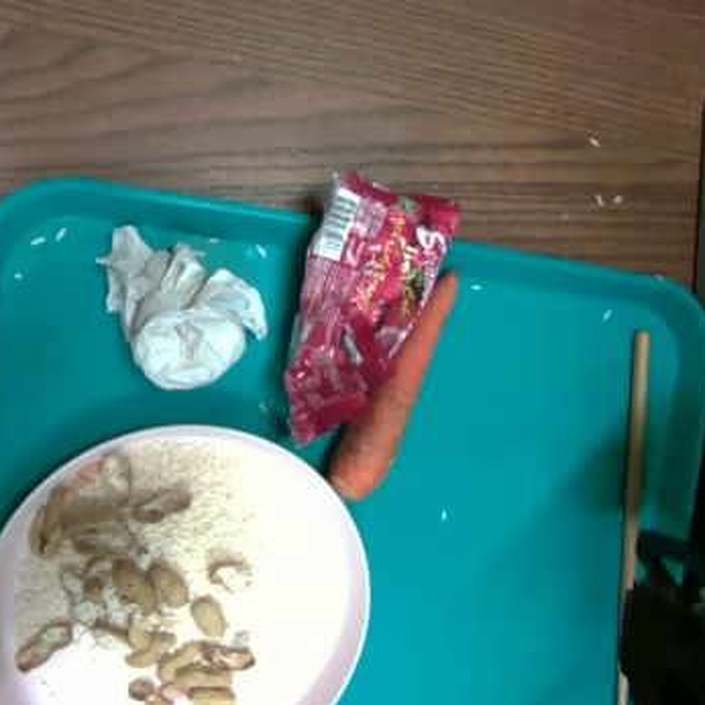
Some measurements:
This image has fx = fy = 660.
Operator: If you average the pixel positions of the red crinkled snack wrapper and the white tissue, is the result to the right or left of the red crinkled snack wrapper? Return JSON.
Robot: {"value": "left"}
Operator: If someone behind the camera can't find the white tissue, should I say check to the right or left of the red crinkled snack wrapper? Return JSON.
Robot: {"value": "left"}
